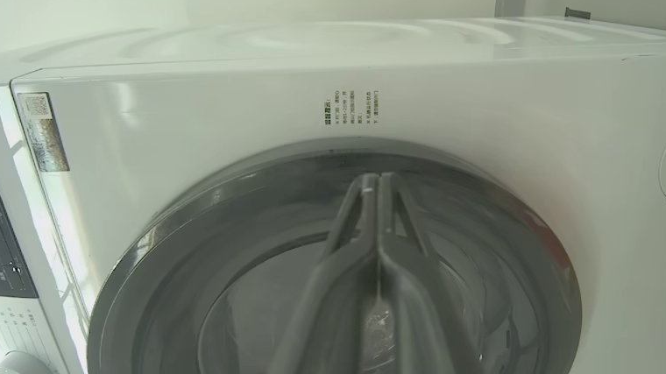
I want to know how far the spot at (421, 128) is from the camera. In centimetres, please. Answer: ~40.1 centimetres
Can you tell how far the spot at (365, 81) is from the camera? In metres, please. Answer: ~0.384 metres
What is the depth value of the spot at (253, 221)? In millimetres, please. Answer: ~415 millimetres
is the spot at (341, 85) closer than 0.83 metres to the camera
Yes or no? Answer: yes
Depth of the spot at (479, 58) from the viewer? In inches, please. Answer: ~15.4 inches
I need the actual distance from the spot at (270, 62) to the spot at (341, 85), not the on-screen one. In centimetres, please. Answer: ~6.6 centimetres
